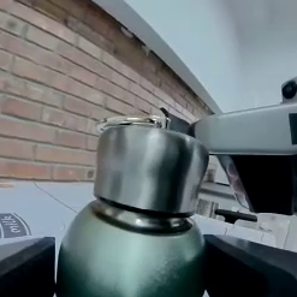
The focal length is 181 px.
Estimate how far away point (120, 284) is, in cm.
6.4
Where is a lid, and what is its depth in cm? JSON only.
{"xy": [150, 162], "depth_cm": 7.3}
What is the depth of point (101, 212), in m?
0.081
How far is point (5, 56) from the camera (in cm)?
42.1
